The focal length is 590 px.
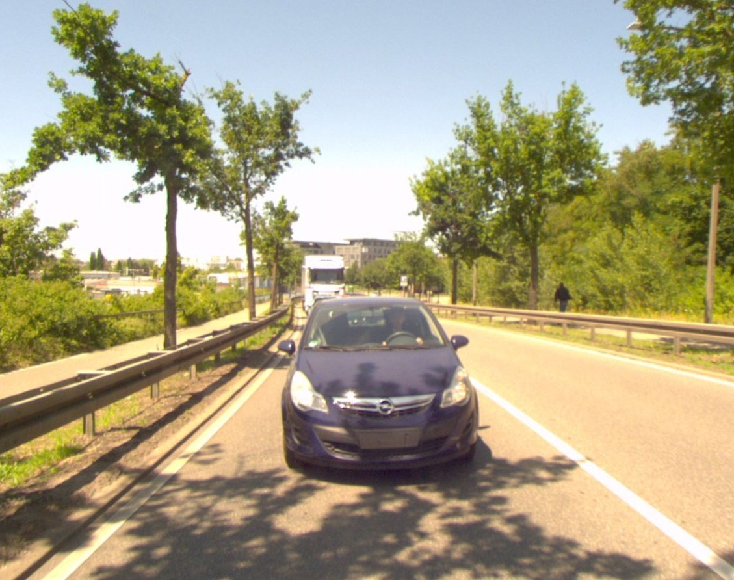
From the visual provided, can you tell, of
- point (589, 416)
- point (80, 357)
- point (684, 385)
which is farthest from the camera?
point (80, 357)

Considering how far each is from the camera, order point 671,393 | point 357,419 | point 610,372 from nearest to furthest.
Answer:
1. point 357,419
2. point 671,393
3. point 610,372

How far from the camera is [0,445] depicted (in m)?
3.76

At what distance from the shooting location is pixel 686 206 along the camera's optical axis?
3380cm

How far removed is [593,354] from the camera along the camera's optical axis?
45.7 ft

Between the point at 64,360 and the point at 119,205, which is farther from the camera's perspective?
the point at 64,360

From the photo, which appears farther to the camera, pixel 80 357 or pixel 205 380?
pixel 80 357

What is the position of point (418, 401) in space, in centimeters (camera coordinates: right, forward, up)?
(41, 474, -90)

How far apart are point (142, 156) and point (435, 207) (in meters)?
25.5

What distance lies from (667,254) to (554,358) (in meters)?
21.9

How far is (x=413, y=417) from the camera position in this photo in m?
4.62

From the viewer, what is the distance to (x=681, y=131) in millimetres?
11067

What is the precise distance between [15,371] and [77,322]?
3.12m

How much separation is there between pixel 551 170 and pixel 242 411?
673 inches

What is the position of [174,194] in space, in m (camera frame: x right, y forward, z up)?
(-3.53, 10.88, 1.74)

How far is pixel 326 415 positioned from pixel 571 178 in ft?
65.0

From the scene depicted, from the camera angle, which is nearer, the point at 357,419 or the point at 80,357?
the point at 357,419

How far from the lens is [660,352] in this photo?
1350cm

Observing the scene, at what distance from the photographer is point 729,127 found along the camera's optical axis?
10322mm

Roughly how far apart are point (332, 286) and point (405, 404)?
33.2 meters

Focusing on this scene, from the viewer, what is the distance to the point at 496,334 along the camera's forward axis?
2088 centimetres

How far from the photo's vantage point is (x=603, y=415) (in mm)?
7498

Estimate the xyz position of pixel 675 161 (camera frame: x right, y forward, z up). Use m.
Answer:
(18.79, 36.27, 7.80)
